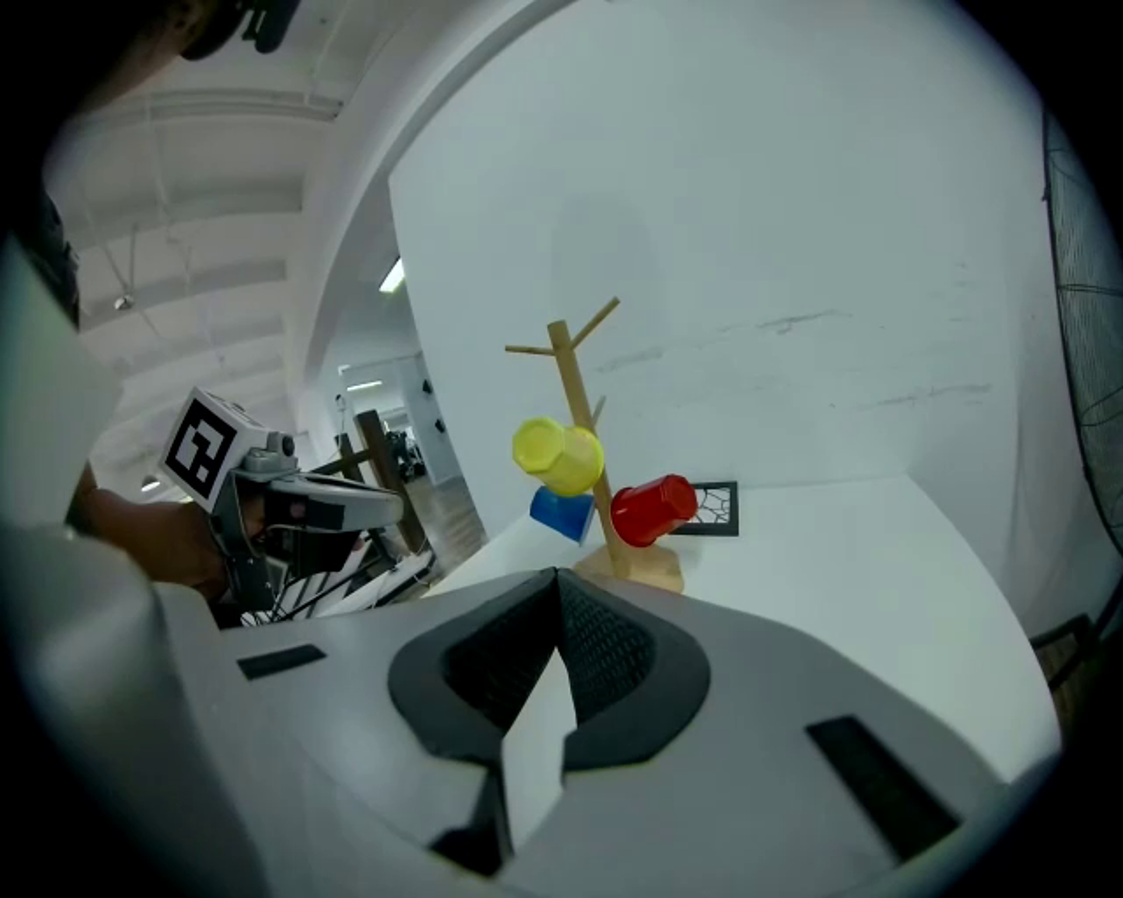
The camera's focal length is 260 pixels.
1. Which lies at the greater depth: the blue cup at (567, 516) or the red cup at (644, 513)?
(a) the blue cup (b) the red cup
a
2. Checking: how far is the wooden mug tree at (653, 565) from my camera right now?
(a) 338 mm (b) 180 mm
a
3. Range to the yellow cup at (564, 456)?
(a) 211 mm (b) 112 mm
a
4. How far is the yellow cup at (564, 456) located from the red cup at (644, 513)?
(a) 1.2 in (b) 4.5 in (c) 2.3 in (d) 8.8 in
b
